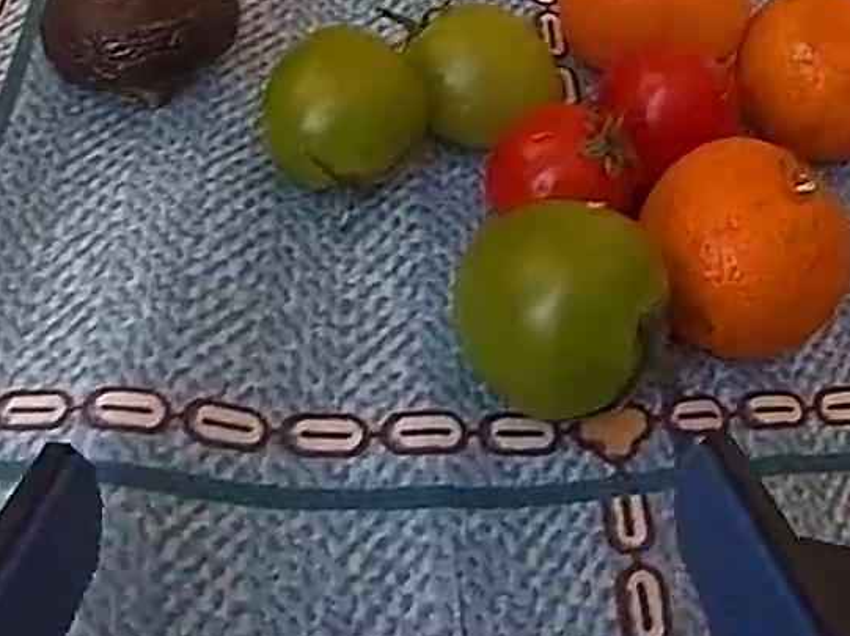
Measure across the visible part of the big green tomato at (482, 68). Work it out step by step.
Real size: about 2.5 cm
Endpoints: (430, 95), (543, 39)
Size in the image = sqrt((543 - 430)^2 + (95 - 39)^2) = 126 px
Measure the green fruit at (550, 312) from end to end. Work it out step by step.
Real size: about 3.3 cm
Endpoints: (517, 409), (589, 204)
Size in the image = sqrt((589 - 517)^2 + (409 - 204)^2) = 217 px
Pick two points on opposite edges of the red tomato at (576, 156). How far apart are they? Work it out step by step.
Real size: about 2.5 cm
Endpoints: (487, 158), (630, 156)
Size in the image = sqrt((630 - 487)^2 + (158 - 156)^2) = 143 px
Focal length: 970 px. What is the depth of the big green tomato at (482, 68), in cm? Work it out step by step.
Distance = focal length * real size / size in the image = 970 * 2.5 / 126 = 19.2 cm
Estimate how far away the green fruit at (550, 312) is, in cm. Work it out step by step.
Distance = focal length * real size / size in the image = 970 * 3.3 / 217 = 14.8 cm
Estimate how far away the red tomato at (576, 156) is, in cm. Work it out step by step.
Distance = focal length * real size / size in the image = 970 * 2.5 / 143 = 17.0 cm
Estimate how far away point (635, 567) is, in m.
0.14
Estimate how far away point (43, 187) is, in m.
0.17
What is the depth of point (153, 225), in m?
0.17
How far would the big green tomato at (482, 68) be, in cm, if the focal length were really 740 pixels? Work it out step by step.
Distance = focal length * real size / size in the image = 740 * 2.5 / 126 = 14.7 cm
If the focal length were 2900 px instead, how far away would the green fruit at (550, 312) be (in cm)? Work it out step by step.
Distance = focal length * real size / size in the image = 2900 * 3.3 / 217 = 44.1 cm
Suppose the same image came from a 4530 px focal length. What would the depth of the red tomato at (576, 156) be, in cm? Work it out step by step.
Distance = focal length * real size / size in the image = 4530 * 2.5 / 143 = 79.2 cm
